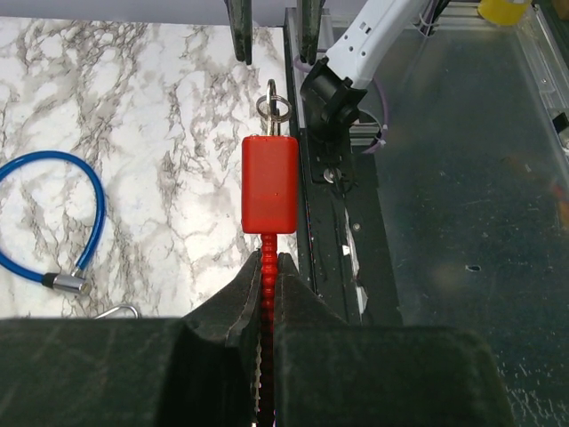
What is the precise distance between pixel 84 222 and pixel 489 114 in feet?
2.47

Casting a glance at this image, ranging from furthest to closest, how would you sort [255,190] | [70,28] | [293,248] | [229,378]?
1. [70,28]
2. [293,248]
3. [255,190]
4. [229,378]

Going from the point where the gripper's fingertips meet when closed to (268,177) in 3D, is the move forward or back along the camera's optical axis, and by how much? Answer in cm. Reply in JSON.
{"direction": "back", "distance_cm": 4.2}

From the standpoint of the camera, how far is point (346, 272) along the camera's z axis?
536 millimetres

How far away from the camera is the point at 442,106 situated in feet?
2.21

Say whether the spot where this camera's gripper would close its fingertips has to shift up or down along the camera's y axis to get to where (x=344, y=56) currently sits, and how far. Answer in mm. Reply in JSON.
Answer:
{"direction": "up", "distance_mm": 235}

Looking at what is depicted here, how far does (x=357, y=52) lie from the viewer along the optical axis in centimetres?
45.3

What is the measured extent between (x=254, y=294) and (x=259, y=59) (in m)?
0.67

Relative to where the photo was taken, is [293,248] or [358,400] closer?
[358,400]

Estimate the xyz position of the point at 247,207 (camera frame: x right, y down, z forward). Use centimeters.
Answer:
(-1.2, -0.3, 10.8)

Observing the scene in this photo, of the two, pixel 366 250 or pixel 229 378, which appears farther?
pixel 366 250

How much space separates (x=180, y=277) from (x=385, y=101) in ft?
1.60

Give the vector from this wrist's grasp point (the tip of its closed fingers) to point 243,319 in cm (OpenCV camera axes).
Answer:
(-0.4, 0.5, -7.0)

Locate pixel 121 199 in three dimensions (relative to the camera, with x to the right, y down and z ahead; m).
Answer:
(-0.261, -0.028, 0.546)

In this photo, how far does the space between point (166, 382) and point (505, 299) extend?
633mm

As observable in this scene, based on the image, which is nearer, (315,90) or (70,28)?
(315,90)

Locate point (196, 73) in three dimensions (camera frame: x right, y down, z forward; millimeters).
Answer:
(-171, -271, 651)

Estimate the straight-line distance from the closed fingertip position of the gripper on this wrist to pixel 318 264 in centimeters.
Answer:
39.6

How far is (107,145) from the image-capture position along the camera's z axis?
1.897ft

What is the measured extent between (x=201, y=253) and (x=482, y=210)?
47.7 centimetres

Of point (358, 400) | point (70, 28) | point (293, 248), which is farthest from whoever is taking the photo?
point (70, 28)

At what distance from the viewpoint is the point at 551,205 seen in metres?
0.61

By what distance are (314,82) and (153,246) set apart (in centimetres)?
33.8

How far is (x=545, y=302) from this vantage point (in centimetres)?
54.8

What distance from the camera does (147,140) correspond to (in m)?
0.59

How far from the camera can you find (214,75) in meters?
0.65

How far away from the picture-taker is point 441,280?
545mm
